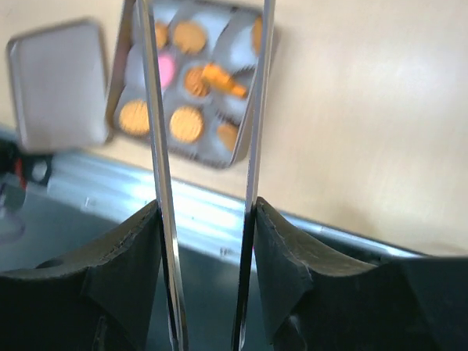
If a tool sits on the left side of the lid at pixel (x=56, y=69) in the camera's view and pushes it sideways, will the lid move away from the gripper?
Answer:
No
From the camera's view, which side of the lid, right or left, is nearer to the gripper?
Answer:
Right
